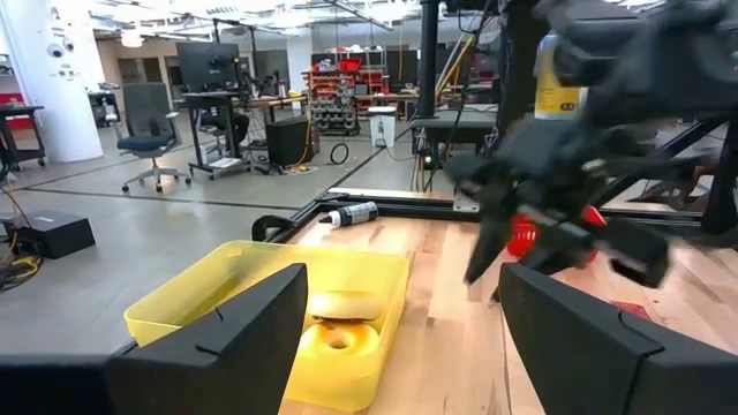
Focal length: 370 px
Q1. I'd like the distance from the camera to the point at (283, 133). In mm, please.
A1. Looks like 4622 millimetres.

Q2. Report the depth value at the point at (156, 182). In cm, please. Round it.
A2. The camera is 422 centimetres from the point at (156, 182).

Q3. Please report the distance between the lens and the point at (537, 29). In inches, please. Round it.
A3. I'd say 21 inches.

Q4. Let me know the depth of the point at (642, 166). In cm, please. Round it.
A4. Depth: 27 centimetres.

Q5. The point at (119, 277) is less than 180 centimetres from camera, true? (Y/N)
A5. N

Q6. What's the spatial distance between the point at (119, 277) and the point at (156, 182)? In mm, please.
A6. Approximately 2240 millimetres.

